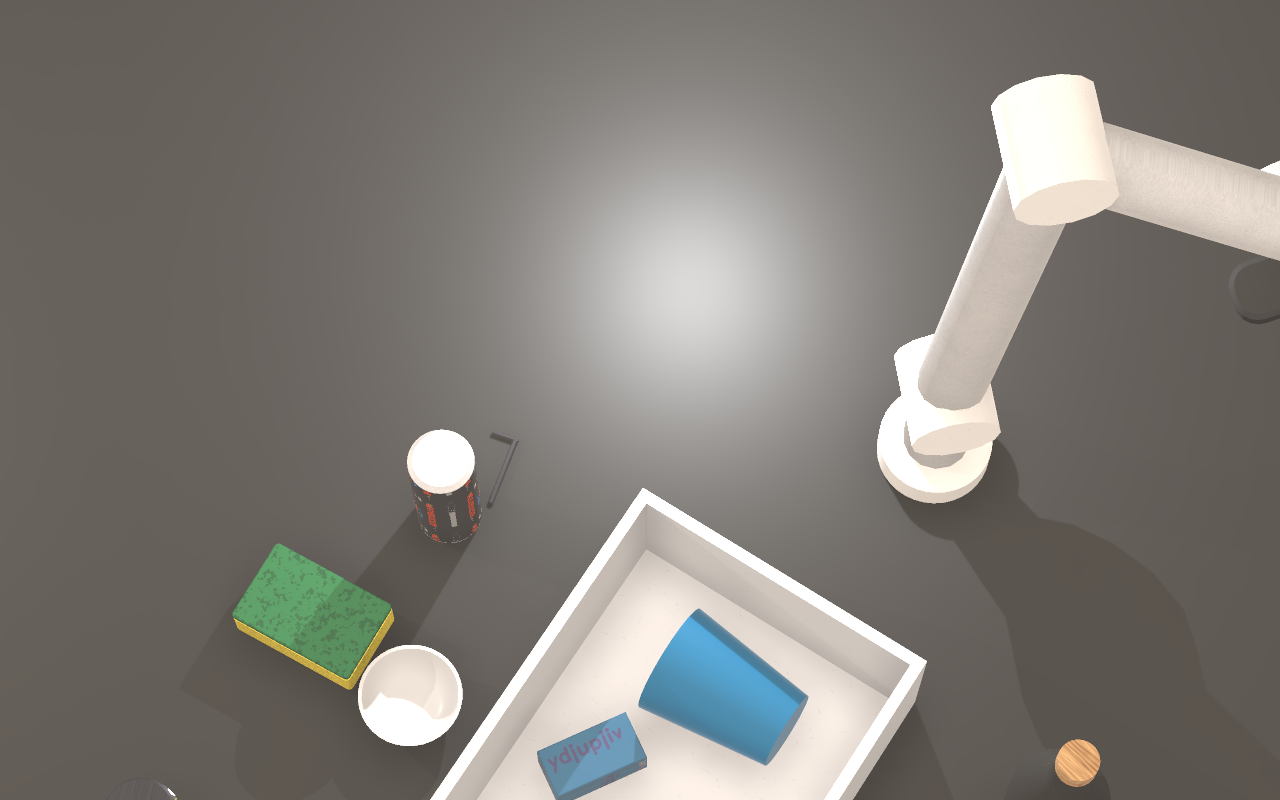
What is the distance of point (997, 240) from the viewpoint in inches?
88.39

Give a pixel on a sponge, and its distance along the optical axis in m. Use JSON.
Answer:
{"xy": [313, 616], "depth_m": 2.606}

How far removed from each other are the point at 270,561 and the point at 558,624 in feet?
0.85

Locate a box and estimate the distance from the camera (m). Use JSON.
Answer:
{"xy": [592, 758], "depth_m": 2.566}

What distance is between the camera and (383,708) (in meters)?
2.61

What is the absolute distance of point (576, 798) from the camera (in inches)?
101.88

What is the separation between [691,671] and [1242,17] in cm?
78.6

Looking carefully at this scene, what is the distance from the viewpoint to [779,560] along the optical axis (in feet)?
8.73

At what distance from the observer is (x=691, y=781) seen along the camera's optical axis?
8.511 feet

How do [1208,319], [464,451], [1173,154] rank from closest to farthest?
[1173,154]
[464,451]
[1208,319]

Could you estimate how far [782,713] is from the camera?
253.2 centimetres

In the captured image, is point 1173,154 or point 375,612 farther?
point 375,612

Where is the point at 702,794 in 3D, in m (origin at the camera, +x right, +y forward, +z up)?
(0.050, 2.590, -0.313)

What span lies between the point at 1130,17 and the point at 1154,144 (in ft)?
2.31

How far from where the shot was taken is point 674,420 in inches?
106.46

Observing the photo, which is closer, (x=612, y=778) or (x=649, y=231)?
(x=612, y=778)

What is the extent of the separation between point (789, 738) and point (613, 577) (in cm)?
19.1

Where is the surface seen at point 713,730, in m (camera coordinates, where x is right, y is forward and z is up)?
(0.057, 2.545, -0.258)

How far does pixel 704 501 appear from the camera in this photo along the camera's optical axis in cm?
267.9
